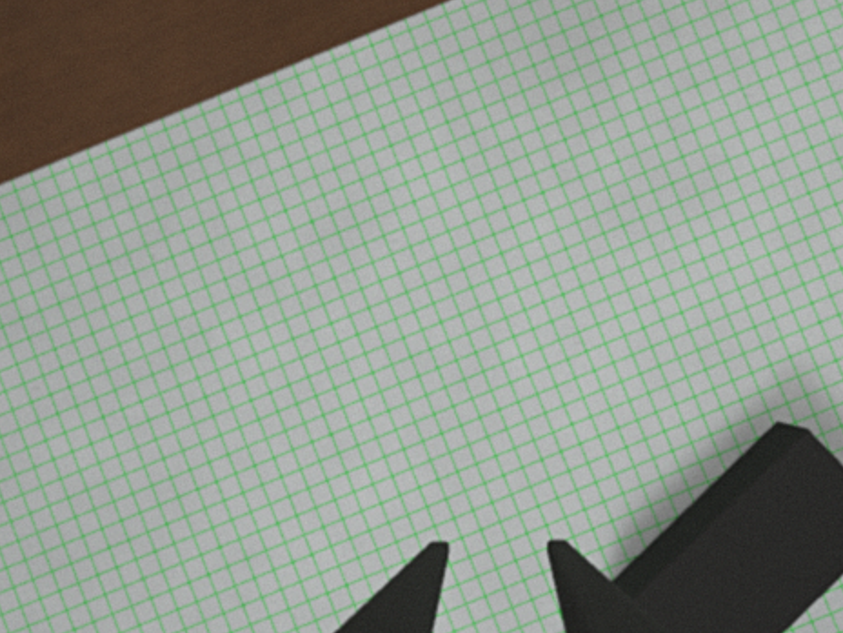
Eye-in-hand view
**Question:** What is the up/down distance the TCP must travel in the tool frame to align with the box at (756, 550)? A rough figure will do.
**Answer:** Down: 36 mm

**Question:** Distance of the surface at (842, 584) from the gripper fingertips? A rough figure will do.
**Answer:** 225 mm

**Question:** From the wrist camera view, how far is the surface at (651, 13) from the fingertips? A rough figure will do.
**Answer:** 278 mm

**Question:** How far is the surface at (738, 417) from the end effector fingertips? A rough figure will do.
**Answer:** 181 mm

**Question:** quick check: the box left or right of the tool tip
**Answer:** Right

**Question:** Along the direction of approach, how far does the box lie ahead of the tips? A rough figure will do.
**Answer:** 99 mm

